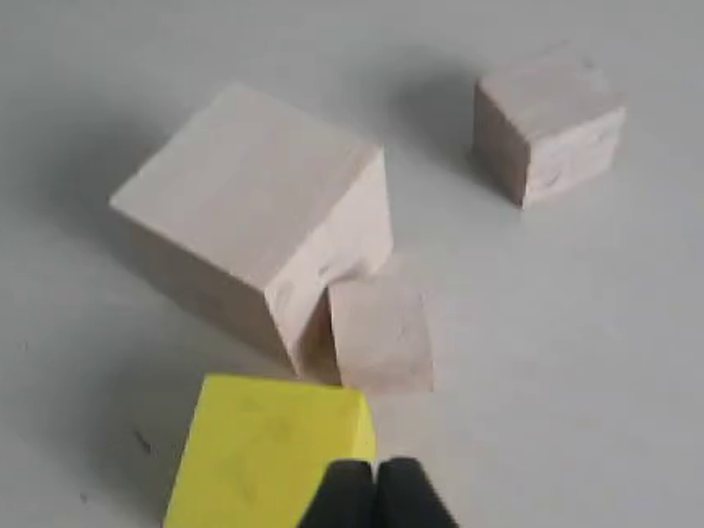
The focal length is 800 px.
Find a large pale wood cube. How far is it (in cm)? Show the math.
Location: (260, 205)
Endpoints: (168, 142), (346, 275)
Span in pixels = √((346 - 168)² + (275 - 142)²) = 222 px
True span ≈ 9.2 cm
Distance from the camera = focal length · true span / span in pixels = 800 · 9.2 / 222 = 33.2 cm
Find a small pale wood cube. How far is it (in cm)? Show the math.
Location: (548, 113)
Endpoints: (475, 152), (620, 95)
Span in pixels = √((620 - 475)² + (152 - 95)²) = 156 px
True span ≈ 7.5 cm
Distance from the camera = focal length · true span / span in pixels = 800 · 7.5 / 156 = 38.5 cm
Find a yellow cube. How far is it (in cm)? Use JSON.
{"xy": [263, 440], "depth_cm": 28.4}
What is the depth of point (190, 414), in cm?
35.7
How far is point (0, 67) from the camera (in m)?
0.48
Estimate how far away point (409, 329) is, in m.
0.32
